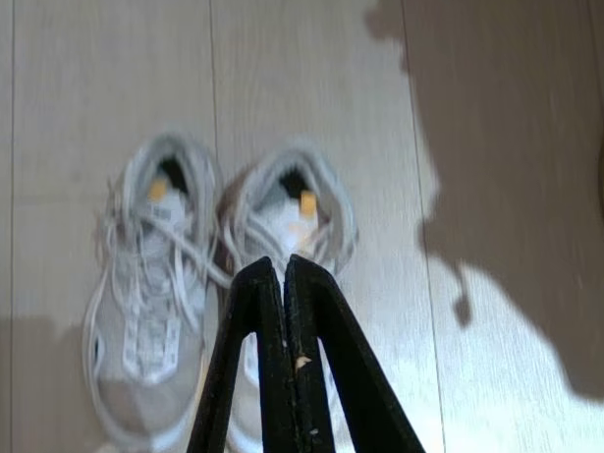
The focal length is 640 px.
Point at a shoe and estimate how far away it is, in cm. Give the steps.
Pixel: (144, 312)
Endpoints: (127, 452), (187, 137)
Apparent size = sqrt((187 - 127)^2 + (452 - 137)^2) = 321 px
Actual size: about 27.2 cm
Distance from the camera = focal length * actual size / apparent size = 640 * 27.2 / 321 = 54.2 cm
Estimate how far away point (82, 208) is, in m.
0.63
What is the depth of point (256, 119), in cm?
64.2
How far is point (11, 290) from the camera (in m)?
0.61
